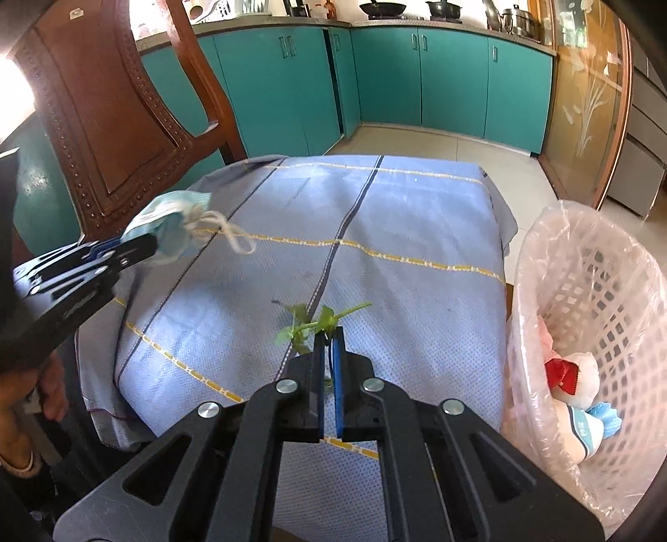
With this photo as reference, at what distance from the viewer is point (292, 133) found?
95.5cm

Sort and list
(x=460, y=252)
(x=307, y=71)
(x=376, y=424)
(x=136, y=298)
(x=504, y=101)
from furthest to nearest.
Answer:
(x=504, y=101), (x=307, y=71), (x=136, y=298), (x=460, y=252), (x=376, y=424)

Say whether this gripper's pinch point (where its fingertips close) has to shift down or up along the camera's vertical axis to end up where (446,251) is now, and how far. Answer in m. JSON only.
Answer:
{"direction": "up", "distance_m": 0.053}

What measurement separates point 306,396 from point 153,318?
0.731ft

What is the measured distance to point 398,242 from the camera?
225 millimetres

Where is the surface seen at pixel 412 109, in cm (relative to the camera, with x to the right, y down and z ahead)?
(52.0, -101.8, 133.2)

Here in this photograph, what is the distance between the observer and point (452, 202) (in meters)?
0.25

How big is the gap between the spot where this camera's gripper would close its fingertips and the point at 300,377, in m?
0.04

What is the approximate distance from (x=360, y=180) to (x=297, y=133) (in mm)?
844

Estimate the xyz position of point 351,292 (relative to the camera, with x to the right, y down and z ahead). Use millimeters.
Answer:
(16, 17, 199)

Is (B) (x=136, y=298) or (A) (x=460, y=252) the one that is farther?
(B) (x=136, y=298)

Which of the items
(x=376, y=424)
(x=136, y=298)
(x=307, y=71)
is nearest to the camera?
(x=376, y=424)

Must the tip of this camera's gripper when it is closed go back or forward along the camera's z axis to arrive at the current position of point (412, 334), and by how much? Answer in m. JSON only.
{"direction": "forward", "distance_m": 0.037}

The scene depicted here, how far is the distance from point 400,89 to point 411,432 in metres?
1.72

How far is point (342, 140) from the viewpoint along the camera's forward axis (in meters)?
1.42

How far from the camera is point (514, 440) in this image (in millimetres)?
107

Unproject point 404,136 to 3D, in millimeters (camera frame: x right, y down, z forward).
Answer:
(457, -828, 1388)

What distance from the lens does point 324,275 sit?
0.708ft

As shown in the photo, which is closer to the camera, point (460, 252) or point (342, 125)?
point (460, 252)

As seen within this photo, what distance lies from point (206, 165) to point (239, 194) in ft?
0.73

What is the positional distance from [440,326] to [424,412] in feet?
0.35

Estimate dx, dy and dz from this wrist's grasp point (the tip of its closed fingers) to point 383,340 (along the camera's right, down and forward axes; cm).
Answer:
(3.5, 1.1, 3.8)

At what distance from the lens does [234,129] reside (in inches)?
14.49

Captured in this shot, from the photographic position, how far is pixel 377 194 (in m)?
0.28

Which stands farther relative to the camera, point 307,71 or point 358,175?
point 307,71

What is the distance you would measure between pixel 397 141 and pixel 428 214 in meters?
1.35

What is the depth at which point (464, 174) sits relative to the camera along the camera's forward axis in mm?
286
